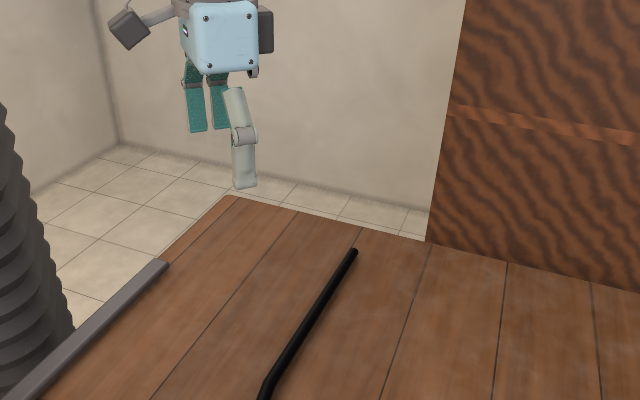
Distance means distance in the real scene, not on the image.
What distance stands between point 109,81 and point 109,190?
66.6cm

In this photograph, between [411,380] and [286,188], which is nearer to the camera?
[411,380]

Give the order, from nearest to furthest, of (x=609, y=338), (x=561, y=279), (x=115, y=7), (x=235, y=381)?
(x=235, y=381), (x=609, y=338), (x=561, y=279), (x=115, y=7)

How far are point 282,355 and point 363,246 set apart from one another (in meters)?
0.29

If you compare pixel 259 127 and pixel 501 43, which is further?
pixel 259 127

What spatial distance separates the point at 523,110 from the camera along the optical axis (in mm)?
870

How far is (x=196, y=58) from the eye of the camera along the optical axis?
0.40 meters

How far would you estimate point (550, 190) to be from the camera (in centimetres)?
92.2

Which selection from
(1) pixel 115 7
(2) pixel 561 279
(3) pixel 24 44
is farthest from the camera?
(1) pixel 115 7

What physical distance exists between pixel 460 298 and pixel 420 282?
0.219ft

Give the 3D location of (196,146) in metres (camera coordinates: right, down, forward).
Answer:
(-0.684, -0.296, 2.794)

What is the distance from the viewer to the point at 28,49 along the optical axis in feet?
7.54

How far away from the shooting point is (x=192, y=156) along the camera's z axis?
2.84 meters

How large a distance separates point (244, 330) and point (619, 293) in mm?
593

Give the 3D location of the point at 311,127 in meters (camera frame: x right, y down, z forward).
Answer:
(-0.042, -0.354, 2.464)

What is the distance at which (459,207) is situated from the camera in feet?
3.30

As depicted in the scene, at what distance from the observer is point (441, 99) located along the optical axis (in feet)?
7.08

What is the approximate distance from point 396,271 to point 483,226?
27.2 centimetres

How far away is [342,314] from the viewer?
748 mm

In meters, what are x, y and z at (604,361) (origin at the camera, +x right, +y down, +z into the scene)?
(0.388, 0.220, 0.687)

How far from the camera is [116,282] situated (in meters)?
1.97

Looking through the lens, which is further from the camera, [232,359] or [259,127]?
[259,127]

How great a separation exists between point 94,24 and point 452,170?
2342 millimetres
